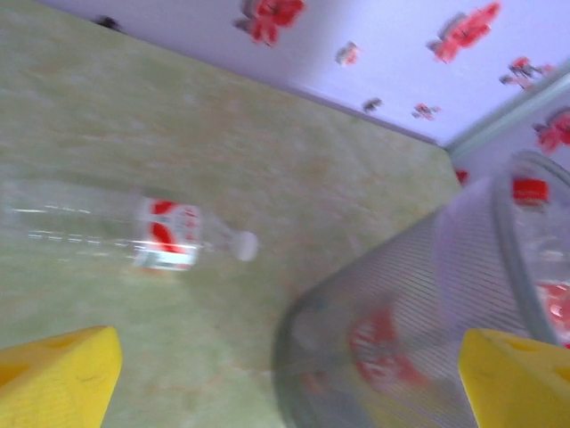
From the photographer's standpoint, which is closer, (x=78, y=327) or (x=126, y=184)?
(x=78, y=327)

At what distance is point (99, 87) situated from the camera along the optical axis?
41.7cm

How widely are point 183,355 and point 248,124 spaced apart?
0.333m

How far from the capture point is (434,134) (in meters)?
0.844

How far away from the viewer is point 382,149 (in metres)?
0.701

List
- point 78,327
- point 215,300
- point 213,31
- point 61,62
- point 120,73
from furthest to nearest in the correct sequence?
1. point 213,31
2. point 120,73
3. point 61,62
4. point 215,300
5. point 78,327

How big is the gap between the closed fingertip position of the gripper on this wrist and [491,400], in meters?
0.051

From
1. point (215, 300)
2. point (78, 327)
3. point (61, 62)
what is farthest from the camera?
point (61, 62)

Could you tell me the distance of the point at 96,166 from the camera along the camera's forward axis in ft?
1.221

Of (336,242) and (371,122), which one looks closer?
(336,242)

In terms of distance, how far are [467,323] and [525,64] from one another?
715 millimetres

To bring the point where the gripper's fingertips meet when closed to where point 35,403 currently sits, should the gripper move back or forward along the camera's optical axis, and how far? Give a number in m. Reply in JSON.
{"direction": "back", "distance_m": 0.030}

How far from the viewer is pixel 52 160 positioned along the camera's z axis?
35.0 centimetres

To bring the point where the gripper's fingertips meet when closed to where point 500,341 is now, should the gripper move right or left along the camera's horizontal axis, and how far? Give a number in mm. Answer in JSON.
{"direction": "right", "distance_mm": 49}

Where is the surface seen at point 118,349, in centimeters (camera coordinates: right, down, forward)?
(-4.5, 3.7, 9.4)

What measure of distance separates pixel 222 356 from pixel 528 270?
0.931 ft

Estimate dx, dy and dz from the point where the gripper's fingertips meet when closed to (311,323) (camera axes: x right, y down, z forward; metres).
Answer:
(0.026, 0.082, 0.262)

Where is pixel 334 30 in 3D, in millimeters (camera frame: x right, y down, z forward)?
(78, -288, 548)

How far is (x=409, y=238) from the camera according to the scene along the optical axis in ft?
0.868

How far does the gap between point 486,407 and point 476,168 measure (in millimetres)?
895

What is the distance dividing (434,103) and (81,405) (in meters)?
0.809

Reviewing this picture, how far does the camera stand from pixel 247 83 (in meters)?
0.570

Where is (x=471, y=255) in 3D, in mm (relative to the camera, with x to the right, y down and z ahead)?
(106, 24, 197)

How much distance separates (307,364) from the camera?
1.094ft

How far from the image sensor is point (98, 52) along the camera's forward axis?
0.439 metres

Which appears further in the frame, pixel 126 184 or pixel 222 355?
pixel 126 184

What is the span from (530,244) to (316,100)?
1.588 feet
